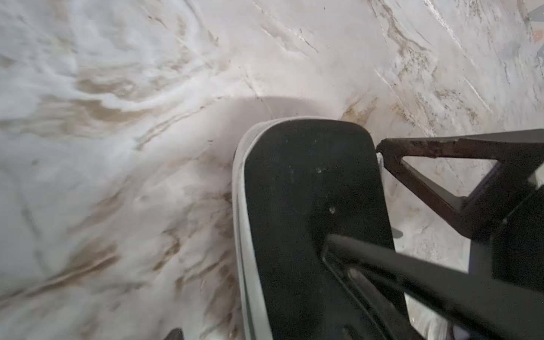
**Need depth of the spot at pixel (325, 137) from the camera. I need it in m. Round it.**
Approx. 0.13 m.

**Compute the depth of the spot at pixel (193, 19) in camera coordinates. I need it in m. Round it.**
Approx. 0.15 m.

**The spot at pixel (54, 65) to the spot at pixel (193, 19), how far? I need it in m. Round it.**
Approx. 0.07 m.

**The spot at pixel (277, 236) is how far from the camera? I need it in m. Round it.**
Approx. 0.11 m.

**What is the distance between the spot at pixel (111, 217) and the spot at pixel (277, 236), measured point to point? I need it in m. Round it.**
Approx. 0.07 m.

